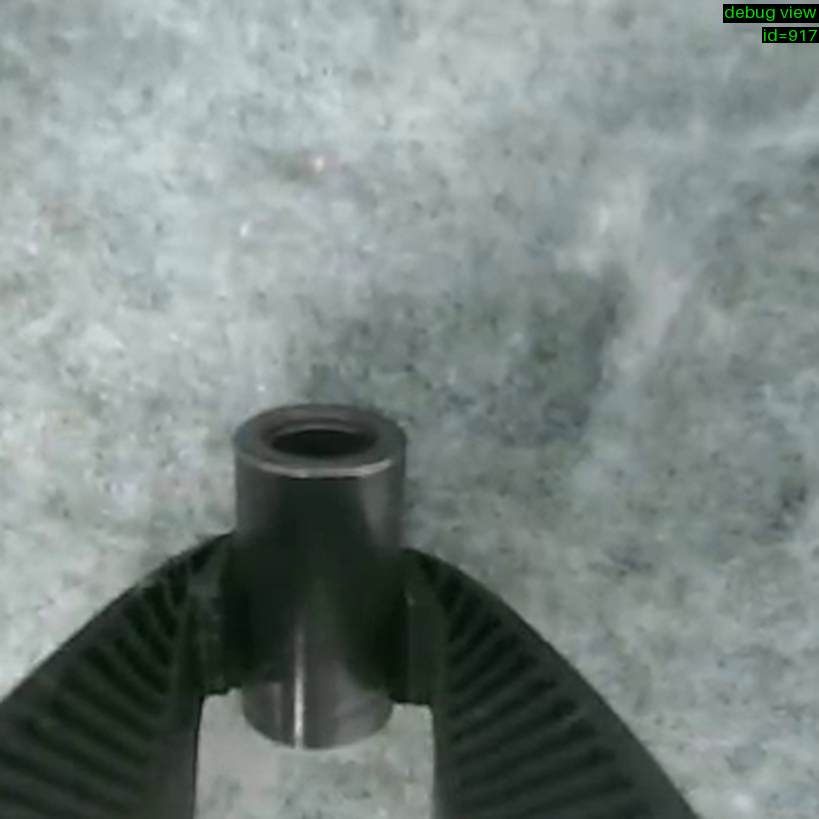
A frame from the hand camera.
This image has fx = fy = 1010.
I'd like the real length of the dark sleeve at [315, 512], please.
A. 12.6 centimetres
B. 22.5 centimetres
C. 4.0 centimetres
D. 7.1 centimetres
C.
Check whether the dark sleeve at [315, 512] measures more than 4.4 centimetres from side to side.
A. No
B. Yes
A.
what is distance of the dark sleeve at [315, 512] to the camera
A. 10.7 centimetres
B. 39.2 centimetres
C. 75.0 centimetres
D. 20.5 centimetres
A.
